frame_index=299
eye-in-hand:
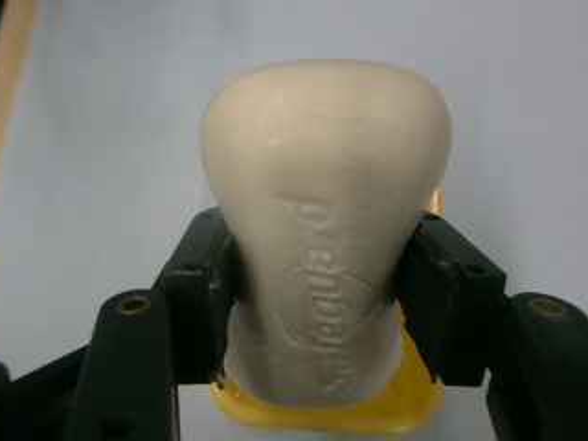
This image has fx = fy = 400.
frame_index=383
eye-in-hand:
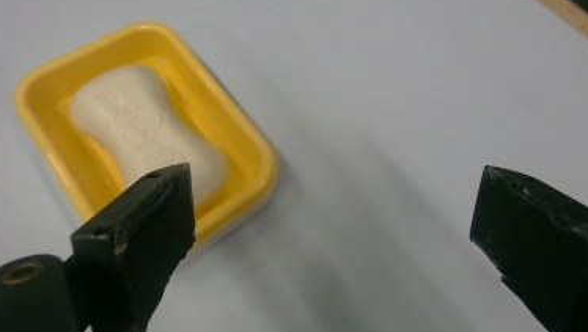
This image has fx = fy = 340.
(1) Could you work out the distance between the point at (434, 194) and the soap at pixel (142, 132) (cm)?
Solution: 17.5
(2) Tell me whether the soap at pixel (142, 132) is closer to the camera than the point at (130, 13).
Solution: Yes
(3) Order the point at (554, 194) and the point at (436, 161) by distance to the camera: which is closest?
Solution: point at (554, 194)
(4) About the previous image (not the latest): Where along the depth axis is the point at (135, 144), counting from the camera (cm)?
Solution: 20.5
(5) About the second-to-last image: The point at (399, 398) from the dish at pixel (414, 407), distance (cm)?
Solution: 0.6
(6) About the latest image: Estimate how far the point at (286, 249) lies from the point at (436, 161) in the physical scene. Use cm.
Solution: 11.6
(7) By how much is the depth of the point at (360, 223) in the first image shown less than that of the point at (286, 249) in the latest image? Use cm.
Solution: 12.0
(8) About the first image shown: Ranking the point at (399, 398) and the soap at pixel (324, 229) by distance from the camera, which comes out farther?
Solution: point at (399, 398)
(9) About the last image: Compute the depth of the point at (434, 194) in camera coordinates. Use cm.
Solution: 21.7
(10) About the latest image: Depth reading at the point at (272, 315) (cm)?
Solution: 18.1
